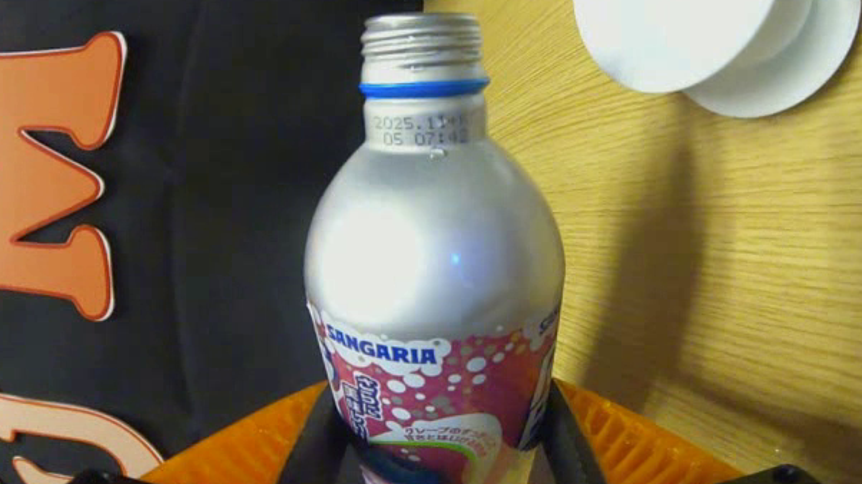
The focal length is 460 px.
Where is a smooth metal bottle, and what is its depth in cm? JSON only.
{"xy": [434, 251], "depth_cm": 8.6}
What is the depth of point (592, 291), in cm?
21.0
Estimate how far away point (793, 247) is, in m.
0.110
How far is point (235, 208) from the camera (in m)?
0.466
